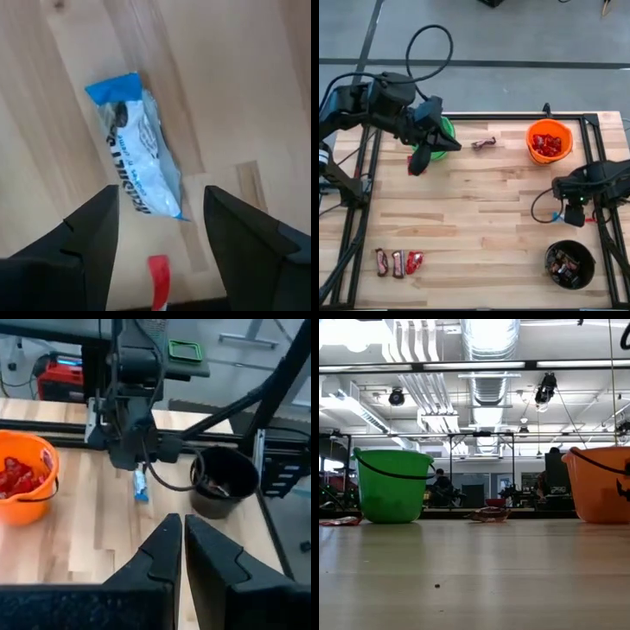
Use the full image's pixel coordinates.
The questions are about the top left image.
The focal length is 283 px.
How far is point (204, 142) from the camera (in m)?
0.157
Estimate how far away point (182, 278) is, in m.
0.191
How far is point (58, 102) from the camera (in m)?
0.162
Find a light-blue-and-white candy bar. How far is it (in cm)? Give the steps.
Location: (139, 164)
Opposite edges: (113, 78), (167, 216)
Apparent span = sqrt((167 - 113)^2 + (216 - 78)^2) = 148 px
Physical span ≈ 7.9 cm
Depth = focal length * physical span / apparent span = 283 * 7.9 / 148 = 15.1 cm
